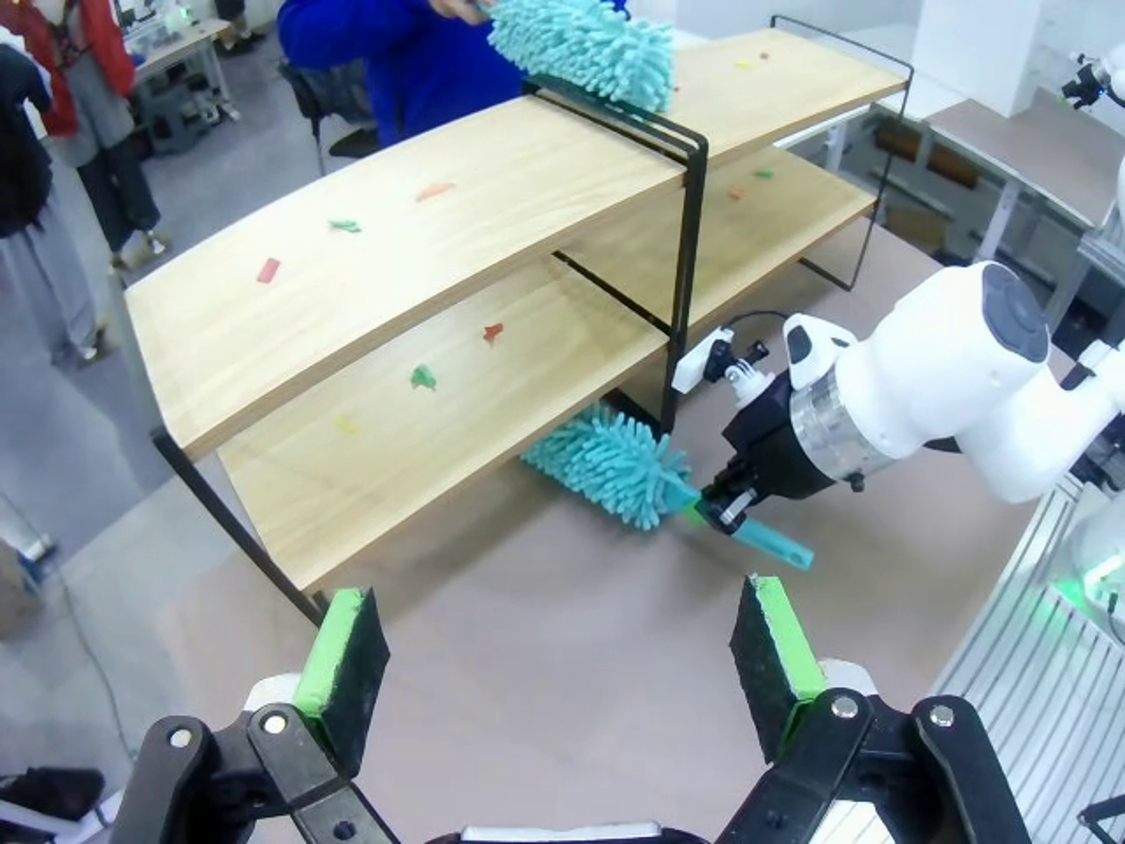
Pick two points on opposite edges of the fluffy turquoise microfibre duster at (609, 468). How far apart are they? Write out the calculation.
True span ≈ 8.7 cm
Edge pixels: (591, 500), (636, 422)
Span in pixels = √((636 − 591)² + (500 − 422)²) = 90 px
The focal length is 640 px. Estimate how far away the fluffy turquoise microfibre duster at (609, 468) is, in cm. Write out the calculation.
Depth = focal length × true span ÷ span in pixels = 640 × 8.7 ÷ 90 = 61.9 cm
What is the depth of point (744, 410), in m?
0.466
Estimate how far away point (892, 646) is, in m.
0.550
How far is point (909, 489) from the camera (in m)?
0.657
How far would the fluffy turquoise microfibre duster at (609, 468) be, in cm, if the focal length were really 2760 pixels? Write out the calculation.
Depth = focal length × true span ÷ span in pixels = 2760 × 8.7 ÷ 90 = 266.8 cm
